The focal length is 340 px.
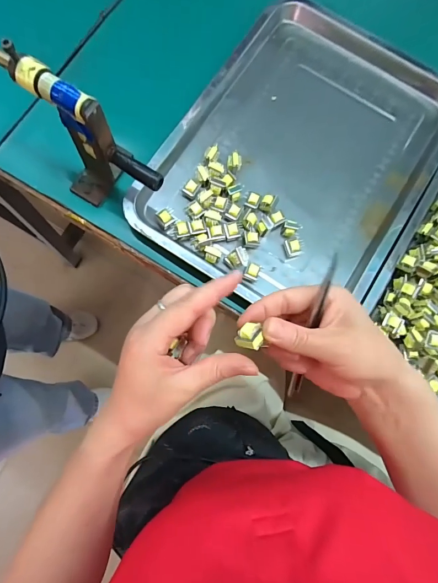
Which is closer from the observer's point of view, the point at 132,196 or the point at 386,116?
the point at 132,196

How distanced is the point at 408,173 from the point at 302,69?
0.644ft

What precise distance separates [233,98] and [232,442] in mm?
444

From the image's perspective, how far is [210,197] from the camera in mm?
410

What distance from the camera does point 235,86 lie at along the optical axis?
461mm

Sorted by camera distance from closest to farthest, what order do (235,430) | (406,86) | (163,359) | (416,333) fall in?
(163,359) < (416,333) < (235,430) < (406,86)

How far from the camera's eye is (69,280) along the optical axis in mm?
1109

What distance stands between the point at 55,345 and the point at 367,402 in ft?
2.723

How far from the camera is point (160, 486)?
39.0 cm

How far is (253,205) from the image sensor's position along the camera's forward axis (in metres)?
0.417

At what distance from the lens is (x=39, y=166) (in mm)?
409

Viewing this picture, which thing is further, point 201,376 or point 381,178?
point 381,178

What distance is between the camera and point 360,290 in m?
0.393

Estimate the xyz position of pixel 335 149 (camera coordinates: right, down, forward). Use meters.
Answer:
(0.151, -0.182, 0.466)

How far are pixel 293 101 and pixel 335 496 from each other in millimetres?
463

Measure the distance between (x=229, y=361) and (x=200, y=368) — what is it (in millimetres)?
21

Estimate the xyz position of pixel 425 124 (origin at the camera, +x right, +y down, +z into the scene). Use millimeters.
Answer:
(266, -214, 474)

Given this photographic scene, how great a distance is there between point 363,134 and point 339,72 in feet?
0.304

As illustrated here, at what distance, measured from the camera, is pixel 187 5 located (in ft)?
1.995

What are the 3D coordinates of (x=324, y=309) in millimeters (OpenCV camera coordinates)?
(79, 16, 259)

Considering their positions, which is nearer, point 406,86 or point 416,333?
point 416,333

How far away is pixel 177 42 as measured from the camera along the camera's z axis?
62.9 cm

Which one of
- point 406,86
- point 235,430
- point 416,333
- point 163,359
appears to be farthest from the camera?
point 406,86
